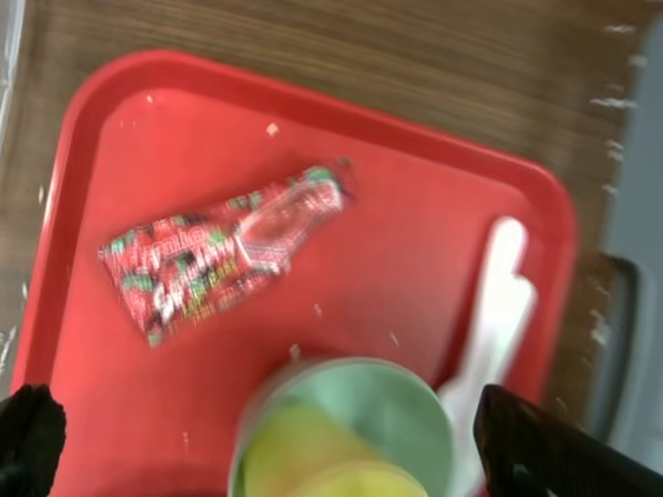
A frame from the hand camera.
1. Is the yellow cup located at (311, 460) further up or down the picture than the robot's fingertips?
Down
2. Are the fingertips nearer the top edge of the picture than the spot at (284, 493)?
Yes
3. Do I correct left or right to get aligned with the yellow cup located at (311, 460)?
Right
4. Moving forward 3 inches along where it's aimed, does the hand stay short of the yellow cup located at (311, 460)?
No
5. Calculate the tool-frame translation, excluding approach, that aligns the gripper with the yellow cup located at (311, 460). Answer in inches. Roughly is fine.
Right by 1 inch, down by 3 inches
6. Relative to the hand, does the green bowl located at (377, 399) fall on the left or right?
Right
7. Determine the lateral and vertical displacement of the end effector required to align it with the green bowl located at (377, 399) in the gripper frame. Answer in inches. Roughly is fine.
Right by 2 inches / down by 4 inches
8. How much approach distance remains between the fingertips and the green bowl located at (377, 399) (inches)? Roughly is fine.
Around 4 inches
